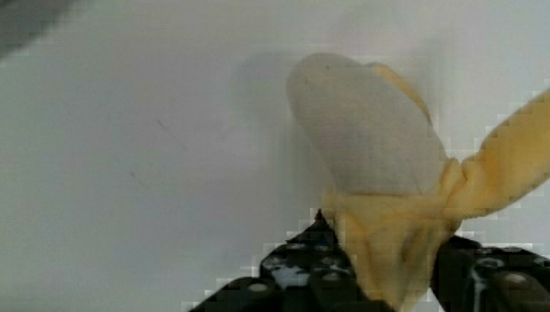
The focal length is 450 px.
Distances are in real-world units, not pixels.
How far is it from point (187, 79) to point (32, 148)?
0.235 feet

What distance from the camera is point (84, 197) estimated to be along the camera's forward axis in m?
0.192

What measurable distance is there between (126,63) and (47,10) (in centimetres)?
4.0

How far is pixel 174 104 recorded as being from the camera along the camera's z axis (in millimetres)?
191

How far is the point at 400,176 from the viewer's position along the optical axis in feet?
0.471

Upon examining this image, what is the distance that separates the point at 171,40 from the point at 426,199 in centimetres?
12.1

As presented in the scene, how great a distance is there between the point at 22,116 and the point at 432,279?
0.575 feet

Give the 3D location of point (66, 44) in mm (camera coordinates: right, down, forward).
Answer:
(-88, -47, 193)

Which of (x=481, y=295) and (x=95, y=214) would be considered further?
(x=95, y=214)

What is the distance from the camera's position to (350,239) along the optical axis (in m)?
0.138

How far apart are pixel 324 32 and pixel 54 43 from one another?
114mm

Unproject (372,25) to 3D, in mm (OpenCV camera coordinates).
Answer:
(40, -54, 186)

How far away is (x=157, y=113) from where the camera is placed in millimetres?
191

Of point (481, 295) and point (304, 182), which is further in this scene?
point (304, 182)

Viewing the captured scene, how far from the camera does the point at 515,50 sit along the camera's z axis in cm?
18.2

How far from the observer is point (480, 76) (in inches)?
7.21

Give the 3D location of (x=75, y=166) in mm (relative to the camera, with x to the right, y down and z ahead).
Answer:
(-84, 4, 192)

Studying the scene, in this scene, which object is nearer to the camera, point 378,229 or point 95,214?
point 378,229

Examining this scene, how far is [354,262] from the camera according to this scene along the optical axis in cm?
13.6

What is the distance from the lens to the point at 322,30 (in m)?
0.187

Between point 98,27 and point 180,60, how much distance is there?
0.124 ft
